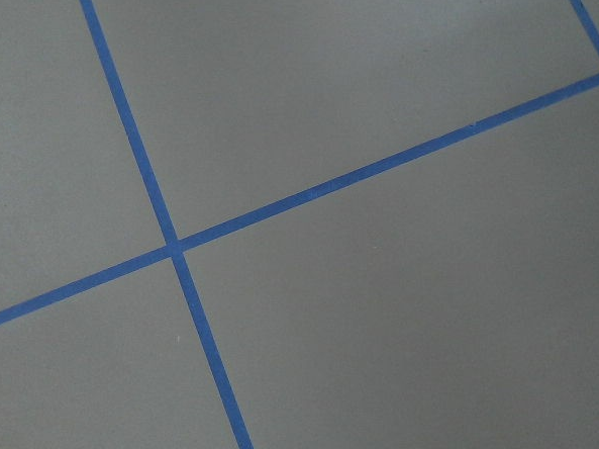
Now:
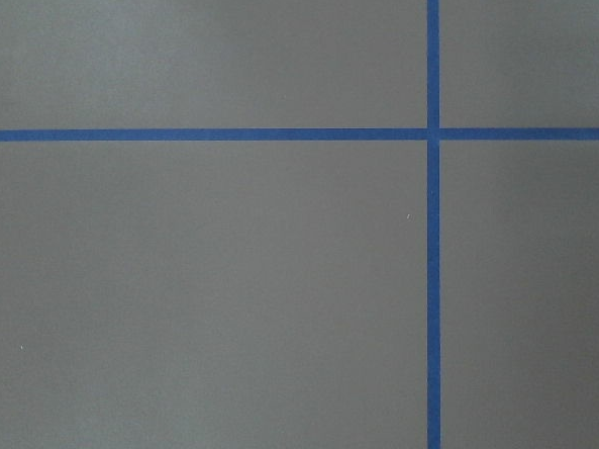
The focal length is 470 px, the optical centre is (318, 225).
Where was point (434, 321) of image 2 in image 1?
[241, 429]
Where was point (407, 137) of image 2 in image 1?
[150, 260]
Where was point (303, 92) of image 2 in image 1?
[34, 257]
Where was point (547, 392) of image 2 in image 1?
out of view
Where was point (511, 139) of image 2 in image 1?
[247, 225]
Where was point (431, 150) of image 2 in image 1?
[178, 264]
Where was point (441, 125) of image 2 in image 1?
[179, 237]
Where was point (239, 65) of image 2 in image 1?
out of view
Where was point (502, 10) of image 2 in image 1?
[196, 111]
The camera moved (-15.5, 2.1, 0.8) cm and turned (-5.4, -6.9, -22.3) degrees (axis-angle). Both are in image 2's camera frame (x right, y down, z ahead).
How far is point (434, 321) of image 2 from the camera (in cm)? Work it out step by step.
Match in image 1: (241, 429)
Lens distortion: small
Corrected for the turn = (241, 429) rotated by (5.4, 6.9, 22.3) degrees = (239, 345)
Parallax in x = 239 − 434 = -195 px
Pixels from centre = 239 − 318 = -79 px
Depth = (focal length × move right − pixels from centre × move ahead) / parallax = (470 × (-15.5) − (-79) × 0.8) / (-195) = (-7285 − (-63.2)) / (-195) = -7221.8 / (-195) = 37.0 cm
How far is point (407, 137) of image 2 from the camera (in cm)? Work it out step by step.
Match in image 1: (150, 260)
Lens distortion: small
Corrected for the turn = (150, 260) rotated by (5.4, 6.9, 22.3) degrees = (217, 163)
Parallax in x = 217 − 407 = -190 px
Pixels from centre = 217 − 318 = -101 px
Depth = (focal length × move right − pixels from centre × move ahead) / parallax = (470 × (-15.5) − (-101) × 0.8) / (-190) = (-7285 − (-80.8)) / (-190) = -7204.2 / (-190) = 37.9 cm
